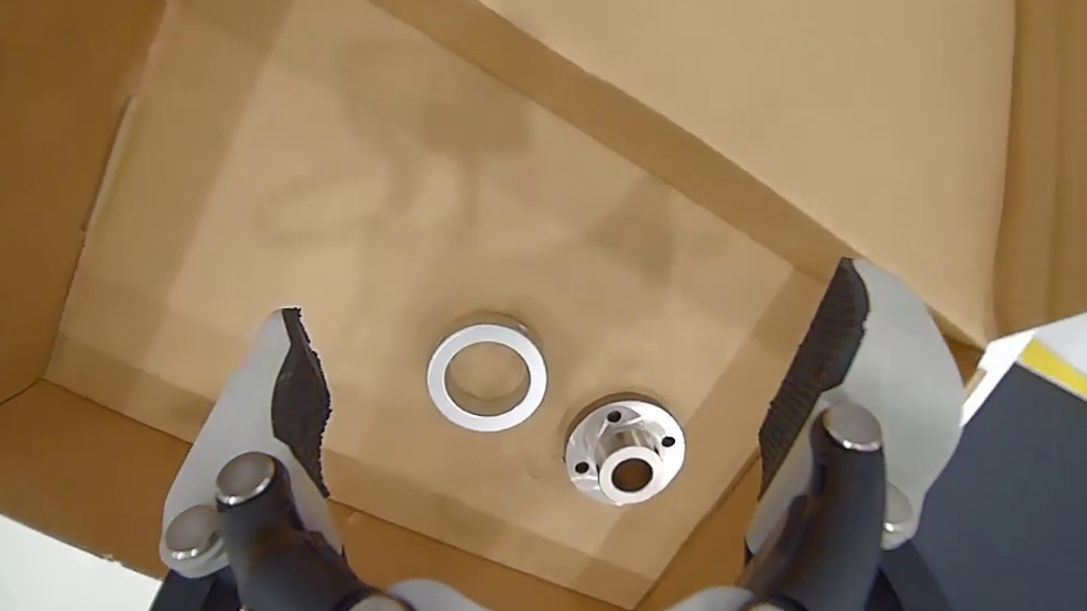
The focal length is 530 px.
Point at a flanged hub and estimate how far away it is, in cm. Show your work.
Location: (608, 437)
Endpoints: (584, 492), (666, 410)
Size in pixels = sqrt((666 - 584)**2 + (492 - 410)**2) = 116 px
Real size ~ 5.5 cm
Distance = focal length * real size / size in pixels = 530 * 5.5 / 116 = 25.1 cm
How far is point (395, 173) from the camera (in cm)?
20.8
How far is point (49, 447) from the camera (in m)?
0.194
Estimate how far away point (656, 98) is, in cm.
14.6
